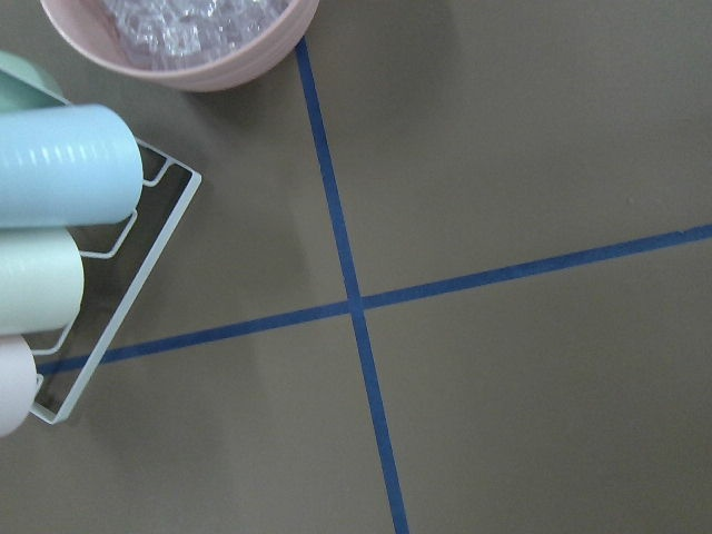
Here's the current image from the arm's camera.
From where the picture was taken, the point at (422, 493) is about 36.9 cm away.
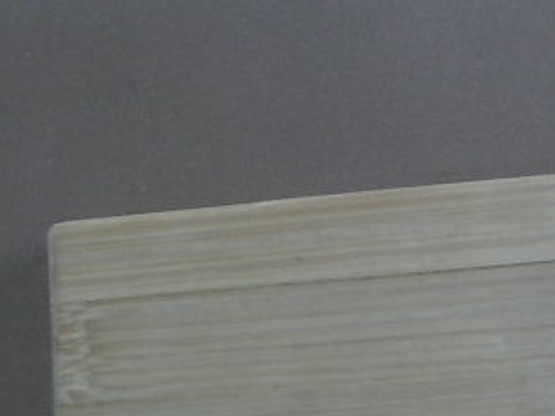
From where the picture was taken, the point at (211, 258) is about 19.3 cm away.
